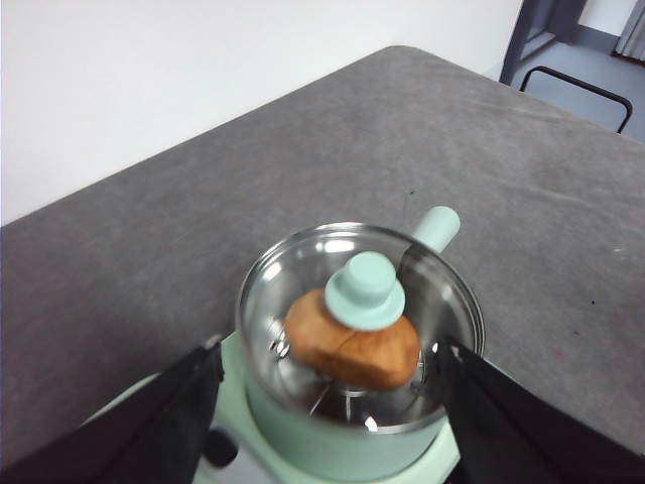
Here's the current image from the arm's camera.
**Question:** Width of the mint-green knob at (364, 292) please. A rough figure will do. Reply in plain English.
**Answer:** 4 cm

